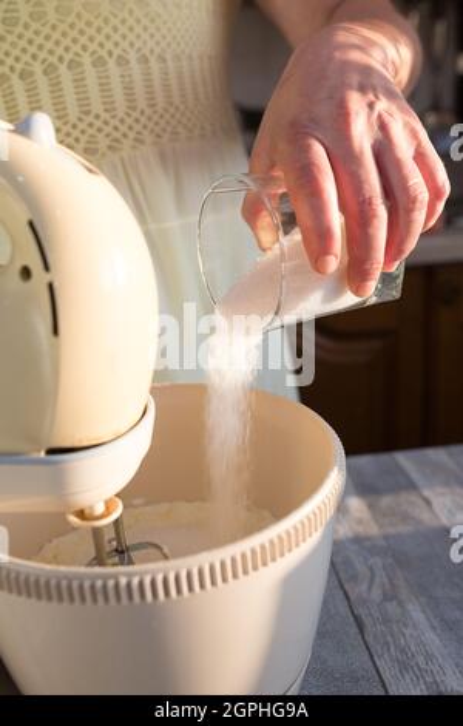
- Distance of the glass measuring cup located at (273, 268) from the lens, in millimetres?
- roughly 595 mm
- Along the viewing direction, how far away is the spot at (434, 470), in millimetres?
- roughly 765 mm
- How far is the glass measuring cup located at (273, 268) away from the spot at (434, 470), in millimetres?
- roughly 231 mm
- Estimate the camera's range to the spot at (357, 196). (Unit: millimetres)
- roughly 539 mm
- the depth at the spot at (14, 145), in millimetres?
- roughly 454 mm
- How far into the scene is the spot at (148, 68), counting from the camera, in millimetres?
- roughly 694 mm
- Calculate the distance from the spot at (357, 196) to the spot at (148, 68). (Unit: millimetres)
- roughly 208 mm
